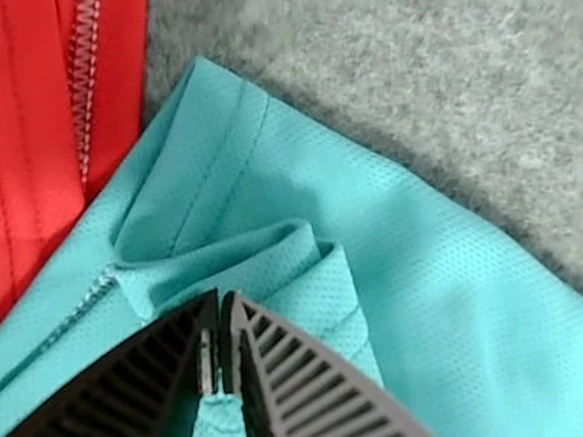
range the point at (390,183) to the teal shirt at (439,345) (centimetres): 4.0
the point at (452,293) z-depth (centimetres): 15.5
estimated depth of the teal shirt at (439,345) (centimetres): 15.7
